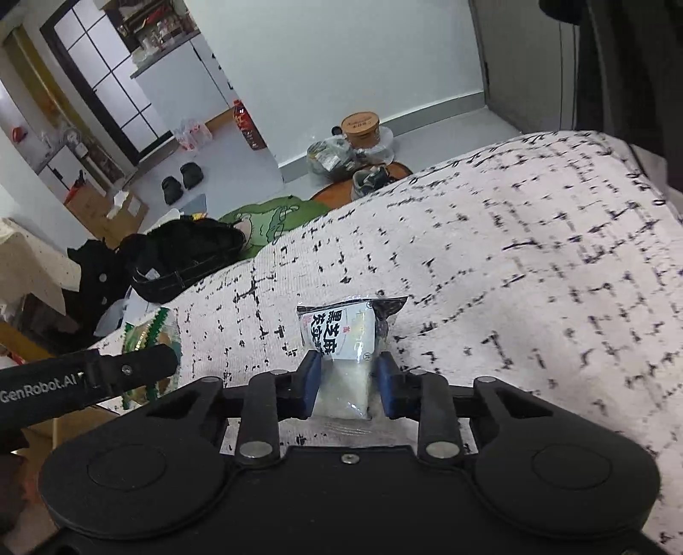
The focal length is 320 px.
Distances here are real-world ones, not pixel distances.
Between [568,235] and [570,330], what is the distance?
0.282 ft

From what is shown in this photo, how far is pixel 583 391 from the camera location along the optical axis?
0.126 meters

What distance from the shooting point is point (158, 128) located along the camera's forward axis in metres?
2.282

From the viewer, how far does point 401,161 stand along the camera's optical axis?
108.5 cm

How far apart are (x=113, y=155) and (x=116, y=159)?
5.0 cm

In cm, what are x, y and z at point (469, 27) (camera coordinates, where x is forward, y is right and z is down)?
(85.7, 45.6, -96.6)

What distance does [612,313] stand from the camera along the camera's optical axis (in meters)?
0.150

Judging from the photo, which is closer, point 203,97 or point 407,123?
point 407,123

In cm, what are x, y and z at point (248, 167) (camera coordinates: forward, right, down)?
(143.2, -49.4, -55.9)

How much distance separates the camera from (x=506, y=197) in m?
0.220

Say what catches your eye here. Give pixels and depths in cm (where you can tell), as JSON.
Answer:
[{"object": "bread packet", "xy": [150, 338]}, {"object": "black-lettered label", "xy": [342, 341], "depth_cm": 14.1}]

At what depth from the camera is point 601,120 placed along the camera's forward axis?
60.1 cm

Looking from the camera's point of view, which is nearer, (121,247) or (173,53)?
(121,247)

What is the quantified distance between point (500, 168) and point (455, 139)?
974 millimetres

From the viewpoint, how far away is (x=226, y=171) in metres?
1.506

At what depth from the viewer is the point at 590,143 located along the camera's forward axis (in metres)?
0.212

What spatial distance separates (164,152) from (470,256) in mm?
2875

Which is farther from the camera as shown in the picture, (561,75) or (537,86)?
(537,86)
